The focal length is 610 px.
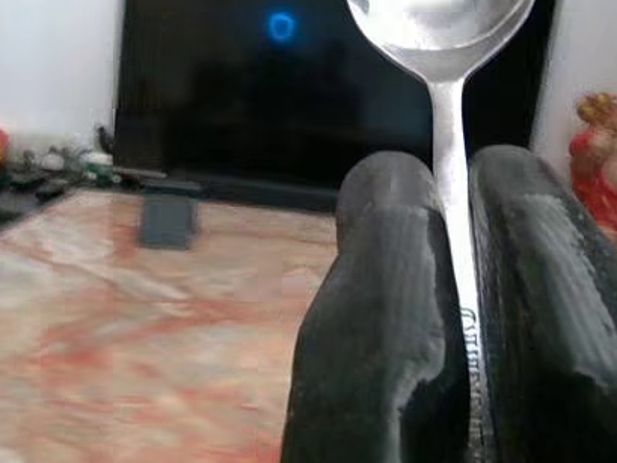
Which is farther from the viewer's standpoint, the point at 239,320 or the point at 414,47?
the point at 239,320

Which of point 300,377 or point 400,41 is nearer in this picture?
point 300,377

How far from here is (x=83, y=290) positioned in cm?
60.2

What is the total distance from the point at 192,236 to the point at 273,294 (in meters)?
0.17

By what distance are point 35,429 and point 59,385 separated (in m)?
0.05

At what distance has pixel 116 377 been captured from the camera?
1.508ft

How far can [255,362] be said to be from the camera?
50.1 centimetres

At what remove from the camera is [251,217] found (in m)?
0.92

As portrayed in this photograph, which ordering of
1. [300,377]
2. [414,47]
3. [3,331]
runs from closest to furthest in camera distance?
[300,377]
[414,47]
[3,331]

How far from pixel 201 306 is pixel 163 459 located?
0.22m

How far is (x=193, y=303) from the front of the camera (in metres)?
0.60

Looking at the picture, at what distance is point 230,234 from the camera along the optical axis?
0.83 m

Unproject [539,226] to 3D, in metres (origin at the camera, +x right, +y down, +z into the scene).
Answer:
(0.026, -0.001, 0.068)

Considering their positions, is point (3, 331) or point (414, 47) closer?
point (414, 47)

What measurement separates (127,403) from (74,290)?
20.6cm

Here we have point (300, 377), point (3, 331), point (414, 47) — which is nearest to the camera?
point (300, 377)

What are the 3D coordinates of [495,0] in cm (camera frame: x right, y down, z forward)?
(3.7, -4.5, 11.4)

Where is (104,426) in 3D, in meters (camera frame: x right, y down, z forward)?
(-0.127, 0.120, 0.403)

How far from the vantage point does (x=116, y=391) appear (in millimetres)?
443

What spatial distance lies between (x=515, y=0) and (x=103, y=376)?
42.1cm

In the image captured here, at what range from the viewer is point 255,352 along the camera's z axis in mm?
517

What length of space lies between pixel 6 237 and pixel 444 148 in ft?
2.37

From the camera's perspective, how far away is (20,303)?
560 millimetres
